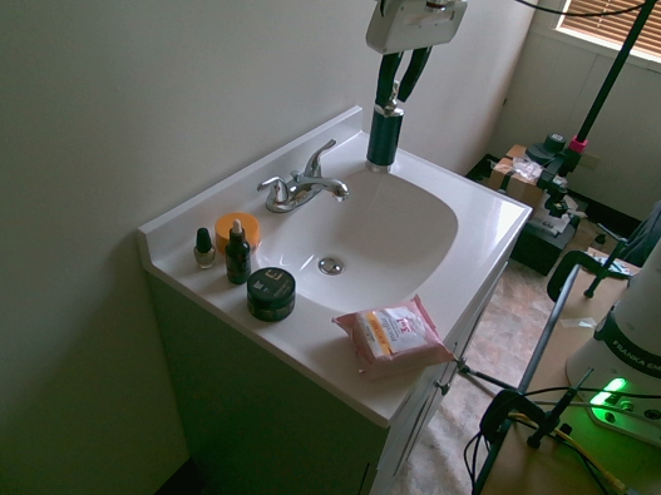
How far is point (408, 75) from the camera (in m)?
0.814
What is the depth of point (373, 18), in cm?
67.9
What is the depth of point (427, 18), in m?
0.729
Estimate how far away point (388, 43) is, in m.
0.688
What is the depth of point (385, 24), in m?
0.671
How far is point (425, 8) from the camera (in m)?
0.707
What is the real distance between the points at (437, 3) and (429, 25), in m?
0.042
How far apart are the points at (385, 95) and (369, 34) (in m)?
0.122
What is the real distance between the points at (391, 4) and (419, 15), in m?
0.068
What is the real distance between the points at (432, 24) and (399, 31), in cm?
8.2
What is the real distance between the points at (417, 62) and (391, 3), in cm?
14.6
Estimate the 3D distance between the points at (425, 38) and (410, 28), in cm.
5.4
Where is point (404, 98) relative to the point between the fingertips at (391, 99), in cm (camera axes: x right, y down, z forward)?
2.2, -0.4, 0.8
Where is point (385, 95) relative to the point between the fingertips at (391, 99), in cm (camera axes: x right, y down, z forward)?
-1.2, 0.3, -3.0
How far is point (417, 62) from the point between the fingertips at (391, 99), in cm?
7.1
